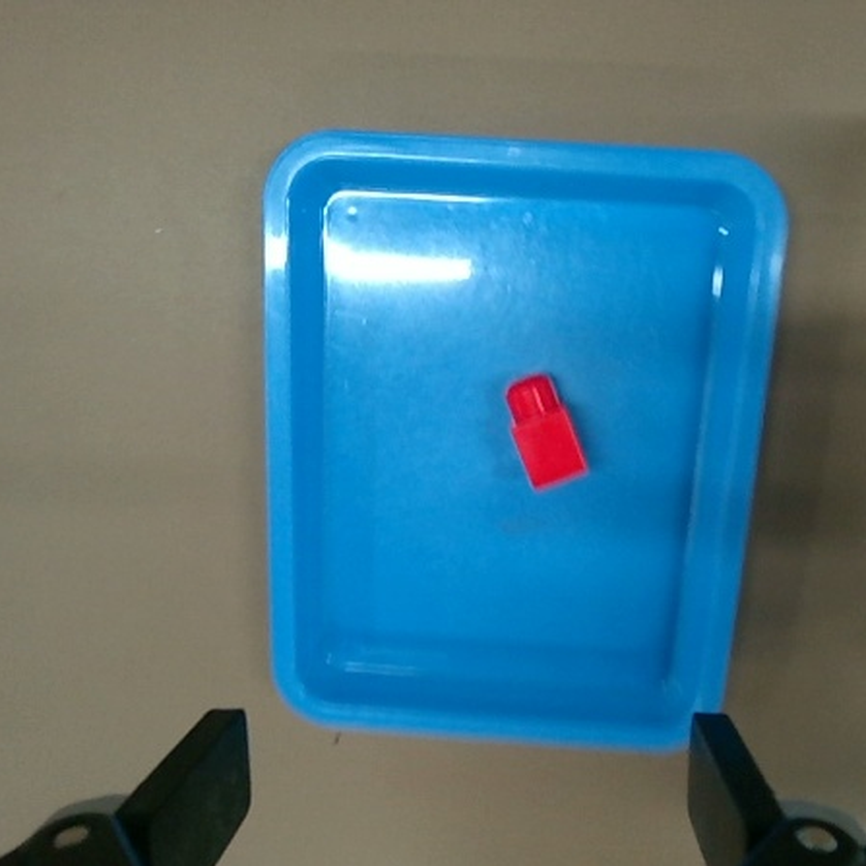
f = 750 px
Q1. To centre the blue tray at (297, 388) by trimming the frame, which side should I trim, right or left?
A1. right

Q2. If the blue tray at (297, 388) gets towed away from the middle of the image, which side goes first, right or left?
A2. left

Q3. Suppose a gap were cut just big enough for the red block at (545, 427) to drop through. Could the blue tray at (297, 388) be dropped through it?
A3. no

